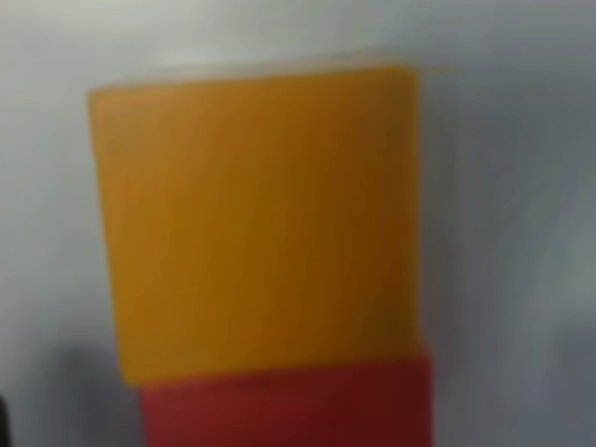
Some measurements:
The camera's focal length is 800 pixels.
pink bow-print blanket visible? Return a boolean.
False
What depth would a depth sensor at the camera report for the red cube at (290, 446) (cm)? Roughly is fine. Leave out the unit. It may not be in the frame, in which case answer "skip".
12
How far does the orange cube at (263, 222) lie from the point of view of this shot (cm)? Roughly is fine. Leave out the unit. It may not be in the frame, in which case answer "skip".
11
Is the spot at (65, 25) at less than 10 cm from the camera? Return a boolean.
False
